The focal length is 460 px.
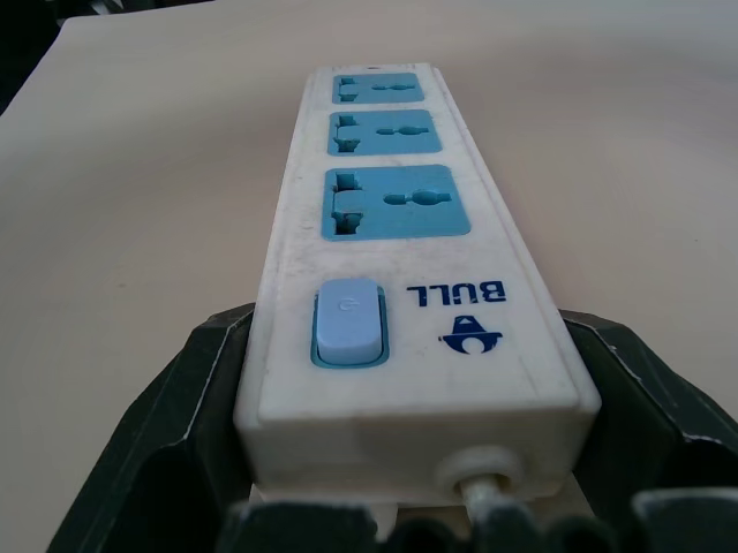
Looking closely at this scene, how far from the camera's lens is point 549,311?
0.254ft

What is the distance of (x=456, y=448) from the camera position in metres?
0.068

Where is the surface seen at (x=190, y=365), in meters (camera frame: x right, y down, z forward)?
(-0.026, 0.013, 0.068)

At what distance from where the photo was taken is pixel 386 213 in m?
0.106

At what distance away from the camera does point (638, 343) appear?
7.0cm

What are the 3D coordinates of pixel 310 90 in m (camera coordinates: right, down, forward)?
(-0.020, -0.071, 0.172)

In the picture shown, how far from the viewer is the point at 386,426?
66 millimetres

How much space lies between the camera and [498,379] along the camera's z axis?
0.068 m

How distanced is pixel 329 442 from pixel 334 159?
8.4cm

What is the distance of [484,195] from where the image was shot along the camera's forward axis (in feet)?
0.363

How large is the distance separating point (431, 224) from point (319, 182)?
0.034 metres

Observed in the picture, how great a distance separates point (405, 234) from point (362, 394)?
0.137ft

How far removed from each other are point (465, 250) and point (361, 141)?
6.0cm

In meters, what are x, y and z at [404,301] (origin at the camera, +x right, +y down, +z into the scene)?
(0.007, 0.005, 0.081)

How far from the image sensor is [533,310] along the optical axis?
3.07 inches

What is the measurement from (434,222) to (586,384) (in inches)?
1.87

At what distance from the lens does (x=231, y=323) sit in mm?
79

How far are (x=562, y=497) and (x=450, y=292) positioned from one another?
0.044 m

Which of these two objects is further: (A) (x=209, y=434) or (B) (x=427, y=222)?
(B) (x=427, y=222)

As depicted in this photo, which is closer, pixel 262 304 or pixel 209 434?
pixel 209 434

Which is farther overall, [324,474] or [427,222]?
[427,222]
